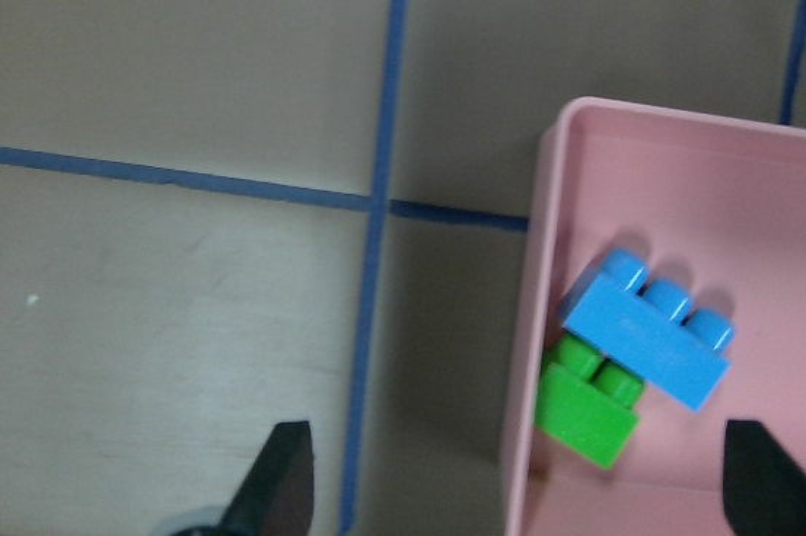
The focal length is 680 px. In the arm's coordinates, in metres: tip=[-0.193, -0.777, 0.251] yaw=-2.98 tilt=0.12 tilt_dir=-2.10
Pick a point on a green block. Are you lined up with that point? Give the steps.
Green block: at (574, 412)
Spot straight below the gripper: (463, 273)
Error right in the picture ~ 0.061 m
Error up in the picture ~ -0.079 m
Picture right, in the arm's axes = (cos(yaw), sin(yaw)) = (cos(-2.98), sin(-2.98)) = (-0.987, -0.161)
Picture up, in the arm's axes = (-sin(yaw), cos(yaw)) = (0.161, -0.987)
Move = error right * picture right + error up * picture up = 0.061 * (-0.987, -0.161) + (-0.079) * (0.161, -0.987) = (-0.073, 0.068) m
New position = tip + move = (-0.193, -0.777) + (-0.073, 0.068) = (-0.266, -0.709) m
Distance to move = sqrt((-0.073)**2 + 0.068**2) = 0.100 m
Lined up (within 0.02 m)? 0.100 >= 0.02, so no
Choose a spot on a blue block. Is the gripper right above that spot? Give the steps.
Blue block: at (643, 332)
Spot straight below the gripper: (463, 273)
Error right in the picture ~ 0.101 m
Error up in the picture ~ -0.033 m
Picture right, in the arm's axes = (cos(yaw), sin(yaw)) = (cos(-2.98), sin(-2.98)) = (-0.987, -0.161)
Picture up, in the arm's axes = (-sin(yaw), cos(yaw)) = (0.161, -0.987)
Move = error right * picture right + error up * picture up = 0.101 * (-0.987, -0.161) + (-0.033) * (0.161, -0.987) = (-0.105, 0.016) m
New position = tip + move = (-0.193, -0.777) + (-0.105, 0.016) = (-0.298, -0.761) m
Distance to move = sqrt((-0.105)**2 + 0.016**2) = 0.106 m
Lined up (within 0.02 m)? 0.106 >= 0.02, so no
